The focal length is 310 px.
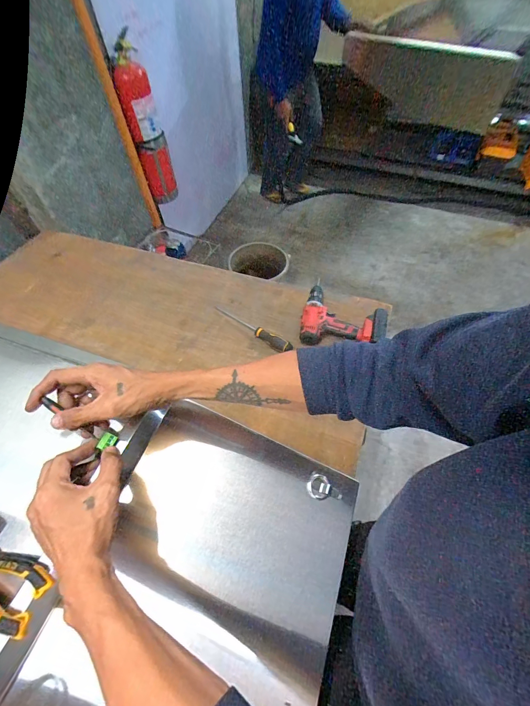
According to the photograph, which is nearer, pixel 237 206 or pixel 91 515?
pixel 91 515

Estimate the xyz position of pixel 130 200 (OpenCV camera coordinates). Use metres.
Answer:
(-0.548, -0.625, 1.281)

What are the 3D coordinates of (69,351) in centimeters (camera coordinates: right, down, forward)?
(-30.1, -0.3, 48.3)

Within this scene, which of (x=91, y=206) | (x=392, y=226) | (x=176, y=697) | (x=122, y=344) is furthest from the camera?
(x=392, y=226)

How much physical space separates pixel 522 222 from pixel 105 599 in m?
2.855

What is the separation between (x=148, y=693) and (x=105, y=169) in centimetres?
140.4

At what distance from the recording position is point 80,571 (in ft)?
0.926

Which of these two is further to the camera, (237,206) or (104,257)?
(237,206)

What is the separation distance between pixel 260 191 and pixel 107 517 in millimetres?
2436

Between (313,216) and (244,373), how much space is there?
2.121 metres

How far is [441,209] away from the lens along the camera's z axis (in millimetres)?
2271

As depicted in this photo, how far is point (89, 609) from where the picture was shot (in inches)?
10.21

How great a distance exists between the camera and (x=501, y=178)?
2032 millimetres

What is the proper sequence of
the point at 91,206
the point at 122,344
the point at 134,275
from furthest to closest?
the point at 91,206 → the point at 134,275 → the point at 122,344

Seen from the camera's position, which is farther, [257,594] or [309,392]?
[257,594]

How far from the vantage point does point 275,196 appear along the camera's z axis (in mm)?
2368

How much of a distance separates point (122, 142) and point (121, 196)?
20.3 centimetres

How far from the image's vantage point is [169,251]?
4.423 feet

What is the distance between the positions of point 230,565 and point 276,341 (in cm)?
48.0

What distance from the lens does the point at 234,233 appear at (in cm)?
234.8

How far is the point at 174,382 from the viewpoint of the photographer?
38.4 centimetres

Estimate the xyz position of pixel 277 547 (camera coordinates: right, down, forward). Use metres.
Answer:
(0.017, 0.274, 0.441)

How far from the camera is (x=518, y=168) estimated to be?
2115 mm
